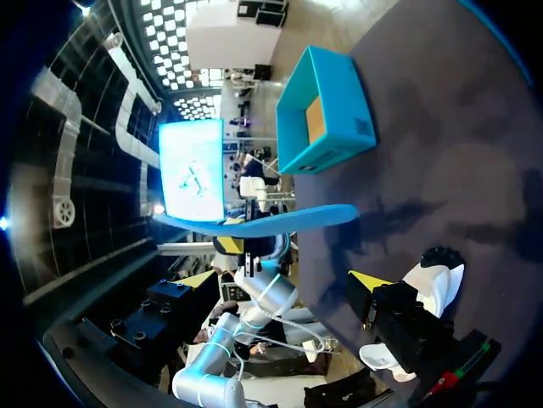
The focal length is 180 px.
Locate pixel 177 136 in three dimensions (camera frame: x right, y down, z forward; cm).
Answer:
(-95.5, -65.6, 131.7)

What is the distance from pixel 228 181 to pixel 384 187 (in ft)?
19.048

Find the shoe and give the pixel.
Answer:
[428, 289]

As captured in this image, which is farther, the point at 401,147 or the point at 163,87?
the point at 163,87

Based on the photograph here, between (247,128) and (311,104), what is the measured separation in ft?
20.898

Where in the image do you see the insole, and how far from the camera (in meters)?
(255, 224), 0.179 meters

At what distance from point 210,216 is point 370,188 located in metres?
1.661

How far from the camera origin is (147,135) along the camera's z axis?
4.409 m

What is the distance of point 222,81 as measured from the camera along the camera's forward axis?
5.344m

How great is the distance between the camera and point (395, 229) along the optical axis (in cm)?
32.6

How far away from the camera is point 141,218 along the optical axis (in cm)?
440.5

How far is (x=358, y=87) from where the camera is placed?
0.354 m

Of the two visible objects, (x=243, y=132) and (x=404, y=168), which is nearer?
(x=404, y=168)

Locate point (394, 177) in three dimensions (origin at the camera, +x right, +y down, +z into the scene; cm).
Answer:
(23.5, -6.7, 32.0)

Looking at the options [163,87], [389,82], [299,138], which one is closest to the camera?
[389,82]

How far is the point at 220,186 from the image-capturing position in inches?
64.85

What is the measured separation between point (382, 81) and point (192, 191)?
1.719 meters

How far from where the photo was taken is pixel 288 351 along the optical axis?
1.916m

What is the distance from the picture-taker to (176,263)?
5.851 m
